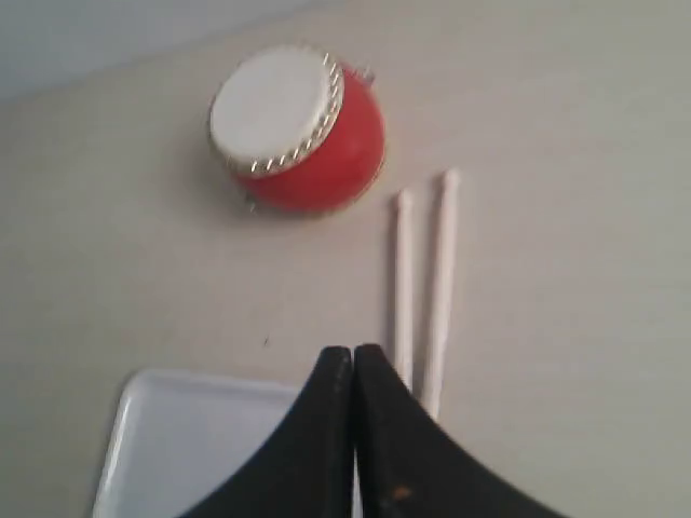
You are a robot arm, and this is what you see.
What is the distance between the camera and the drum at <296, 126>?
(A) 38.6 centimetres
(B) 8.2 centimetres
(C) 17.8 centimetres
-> A
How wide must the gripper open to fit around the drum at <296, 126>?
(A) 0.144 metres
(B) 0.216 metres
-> A
